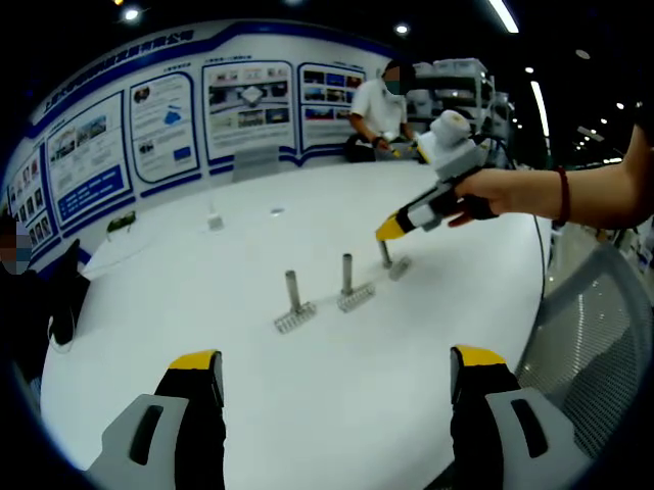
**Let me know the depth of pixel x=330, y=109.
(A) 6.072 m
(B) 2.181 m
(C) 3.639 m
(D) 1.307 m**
B

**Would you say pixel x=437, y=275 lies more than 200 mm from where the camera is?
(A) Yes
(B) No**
A

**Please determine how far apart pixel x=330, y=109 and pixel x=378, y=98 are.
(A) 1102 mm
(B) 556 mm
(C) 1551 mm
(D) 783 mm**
A

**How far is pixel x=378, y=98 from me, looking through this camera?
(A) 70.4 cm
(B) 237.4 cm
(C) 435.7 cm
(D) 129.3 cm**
D

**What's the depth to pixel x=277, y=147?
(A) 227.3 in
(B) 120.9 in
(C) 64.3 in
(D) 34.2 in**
C

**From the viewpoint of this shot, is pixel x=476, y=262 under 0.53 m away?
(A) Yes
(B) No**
A

